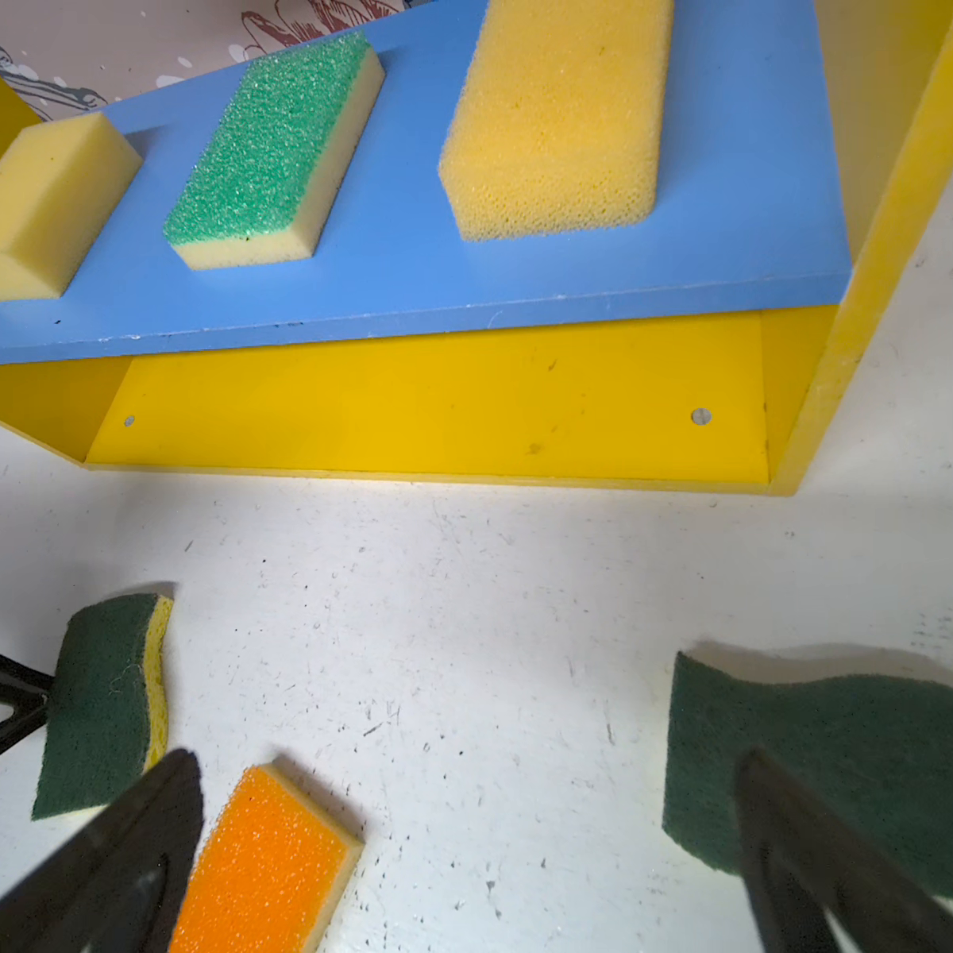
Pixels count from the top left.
If a tape measure were stretched from the wavy dark-green-on-yellow sponge at pixel 106,706 to the orange-topped sponge at pixel 275,862, which way would it unroll in the image, left or right?
A) left
B) right
Answer:
B
From the camera's angle, does the wavy dark-green-on-yellow sponge at pixel 106,706 head right if it's pushed away from the green-topped sponge at pixel 255,203?
A) no
B) yes
Answer:
A
Hit the green-topped sponge at pixel 255,203 sideways toward the nearest side edge of the frame. Which way is that, right or left?
A) left
B) right
Answer:
A
If the camera pans right, will the orange-topped sponge at pixel 275,862 drift toward the middle of the frame?
A) yes
B) no
Answer:
B
